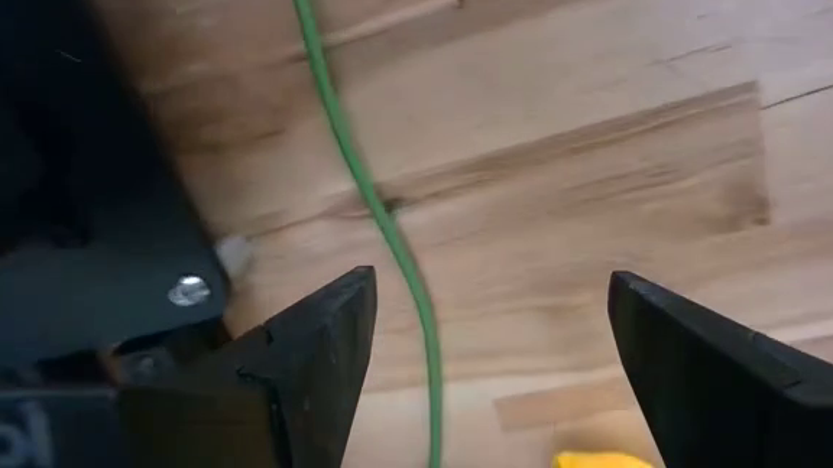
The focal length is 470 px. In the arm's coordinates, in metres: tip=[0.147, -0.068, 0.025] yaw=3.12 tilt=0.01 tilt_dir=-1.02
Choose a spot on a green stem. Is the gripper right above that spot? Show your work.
Green stem: pixel (370, 195)
Going straight down, the gripper lands at: (491, 233)
Error right in the picture ≈ -0.037 m
Error up in the picture ≈ 0.012 m
Picture right, in the arm's axes = (cos(yaw), sin(yaw)) = (cos(3.12), sin(3.12)) = (-1.000, 0.022)
Picture up, in the arm's axes = (-sin(yaw), cos(yaw)) = (-0.022, -1.000)
Move = error right × picture right + error up × picture up = -0.037 × (-1.000, 0.022) + 0.012 × (-0.022, -1.000) = (0.037, -0.013) m
Goal = tip + move = (0.147, -0.068) + (0.037, -0.013) = (0.184, -0.081) m
Length of the move = √(0.037² + (-0.013)²) = 0.039 m
Lined up (within 0.02 m)? 0.039 ≥ 0.02, so no
